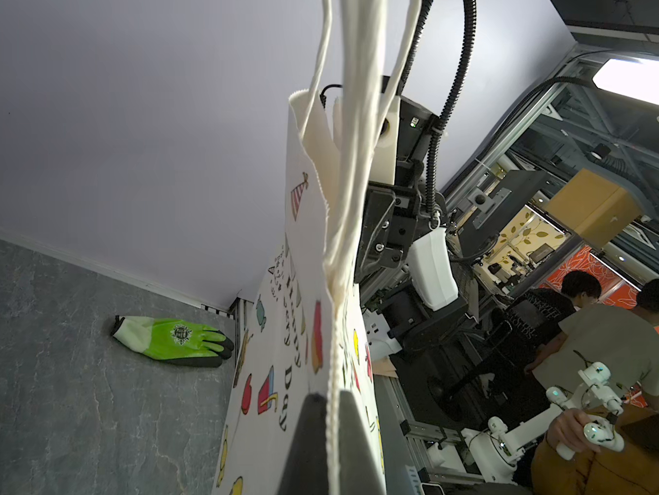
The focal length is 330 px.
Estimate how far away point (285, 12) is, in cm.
55.4
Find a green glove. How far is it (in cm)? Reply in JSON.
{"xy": [174, 341], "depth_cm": 64.5}
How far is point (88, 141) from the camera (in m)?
0.579
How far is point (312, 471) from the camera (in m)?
0.066
